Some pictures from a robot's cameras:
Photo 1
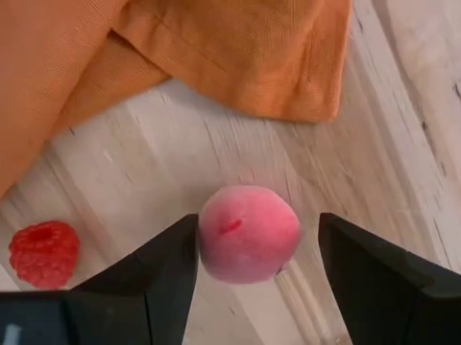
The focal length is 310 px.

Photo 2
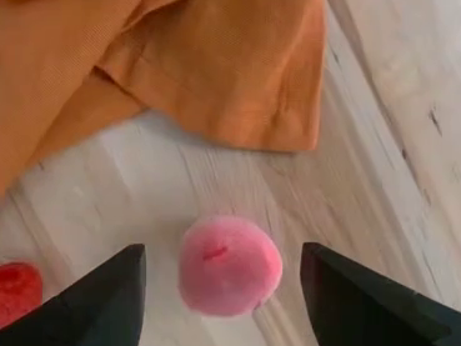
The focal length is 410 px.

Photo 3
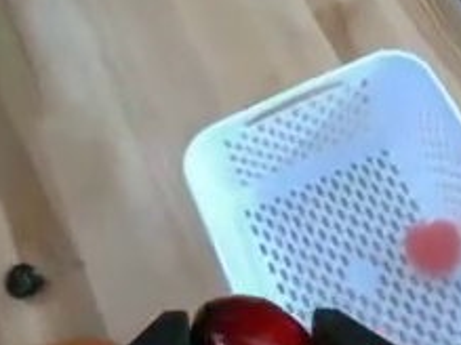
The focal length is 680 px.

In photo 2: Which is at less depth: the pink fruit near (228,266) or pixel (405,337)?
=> Pixel (405,337)
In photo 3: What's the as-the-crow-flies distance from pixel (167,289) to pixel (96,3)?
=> 0.245 meters
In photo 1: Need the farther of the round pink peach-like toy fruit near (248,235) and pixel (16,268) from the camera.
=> Pixel (16,268)
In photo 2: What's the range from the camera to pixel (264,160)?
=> 0.141 meters
